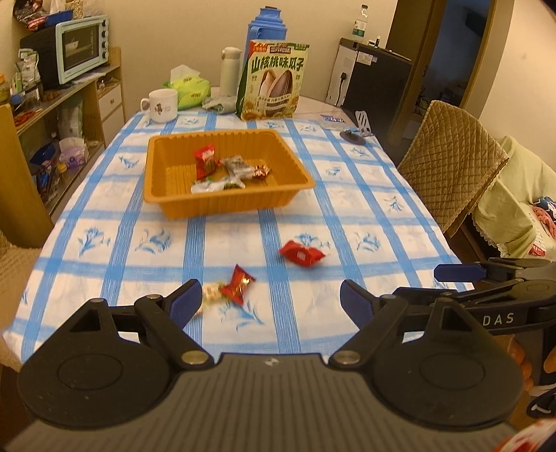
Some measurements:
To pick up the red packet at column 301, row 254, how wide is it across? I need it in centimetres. Maybe 3.2 centimetres.
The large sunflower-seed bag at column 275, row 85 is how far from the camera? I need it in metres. Around 0.682 metres.
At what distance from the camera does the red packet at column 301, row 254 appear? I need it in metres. Roughly 0.372 metres.
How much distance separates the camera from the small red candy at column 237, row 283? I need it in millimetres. Maybe 325 millimetres.
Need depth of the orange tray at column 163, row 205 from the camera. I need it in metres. The orange tray at column 163, row 205 sits about 0.372 metres away.
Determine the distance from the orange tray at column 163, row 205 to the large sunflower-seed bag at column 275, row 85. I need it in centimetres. 51.1 centimetres or so.
